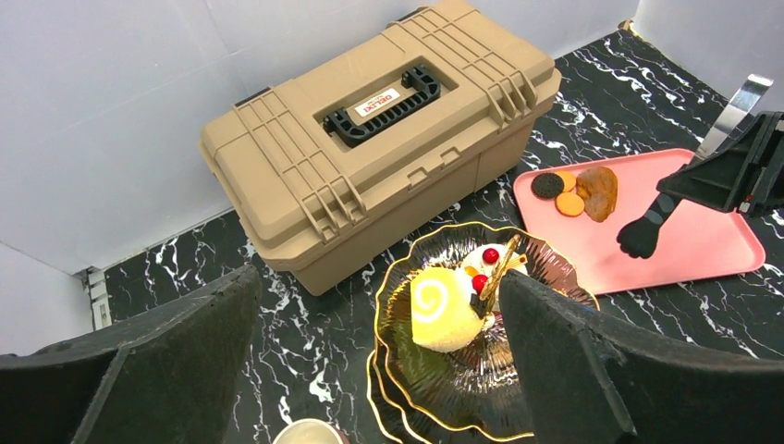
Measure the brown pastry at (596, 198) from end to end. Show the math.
Real size: about 9.0 cm
Endpoints: (596, 166), (596, 221)
Size in the image = 221 - 166 = 55 px
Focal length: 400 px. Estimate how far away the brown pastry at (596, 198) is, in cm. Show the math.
Depth = focal length * real size / size in the image = 400 * 9.0 / 55 = 65.5 cm
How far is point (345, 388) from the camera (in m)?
0.531
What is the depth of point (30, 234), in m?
0.582
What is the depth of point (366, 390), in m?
0.528
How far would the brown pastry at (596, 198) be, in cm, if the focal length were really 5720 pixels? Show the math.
Depth = focal length * real size / size in the image = 5720 * 9.0 / 55 = 936.0 cm
